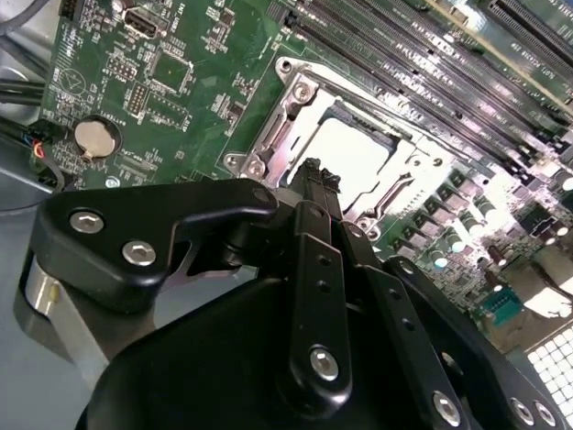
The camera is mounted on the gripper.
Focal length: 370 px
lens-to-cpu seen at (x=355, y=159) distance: 184 mm
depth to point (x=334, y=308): 77 mm
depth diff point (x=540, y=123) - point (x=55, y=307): 103 mm
